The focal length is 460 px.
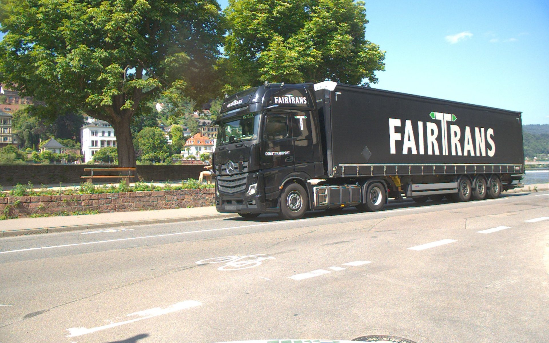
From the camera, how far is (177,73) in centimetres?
2238

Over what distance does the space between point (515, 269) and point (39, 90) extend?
19.5 metres

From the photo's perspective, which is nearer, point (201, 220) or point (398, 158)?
point (201, 220)

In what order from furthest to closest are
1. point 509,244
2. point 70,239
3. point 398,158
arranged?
1. point 398,158
2. point 70,239
3. point 509,244

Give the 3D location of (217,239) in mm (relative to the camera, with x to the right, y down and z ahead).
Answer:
(-1261, 1392, 9511)

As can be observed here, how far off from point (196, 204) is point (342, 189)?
250 inches

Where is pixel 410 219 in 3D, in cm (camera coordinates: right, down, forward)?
(353, 132, 1243)

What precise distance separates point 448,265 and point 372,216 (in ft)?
21.5

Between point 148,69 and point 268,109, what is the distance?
13.2 m

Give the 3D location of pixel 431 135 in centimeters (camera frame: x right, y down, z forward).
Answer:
(592, -122, 1795)

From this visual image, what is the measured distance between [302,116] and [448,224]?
503 centimetres

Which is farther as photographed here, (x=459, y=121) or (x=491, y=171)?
(x=491, y=171)

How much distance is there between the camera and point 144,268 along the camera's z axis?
7081 mm

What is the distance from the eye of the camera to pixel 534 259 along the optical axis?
24.6ft

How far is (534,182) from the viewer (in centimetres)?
3698

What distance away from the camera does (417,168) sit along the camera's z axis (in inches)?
668

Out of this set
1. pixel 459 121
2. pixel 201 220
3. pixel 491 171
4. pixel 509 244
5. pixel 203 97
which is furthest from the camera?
pixel 203 97

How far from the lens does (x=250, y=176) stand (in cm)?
1338

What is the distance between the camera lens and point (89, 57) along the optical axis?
63.6ft

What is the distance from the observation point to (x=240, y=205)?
44.8ft

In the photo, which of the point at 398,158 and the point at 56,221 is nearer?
the point at 56,221

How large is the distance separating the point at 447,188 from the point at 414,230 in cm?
875

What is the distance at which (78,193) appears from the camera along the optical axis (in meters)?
16.6
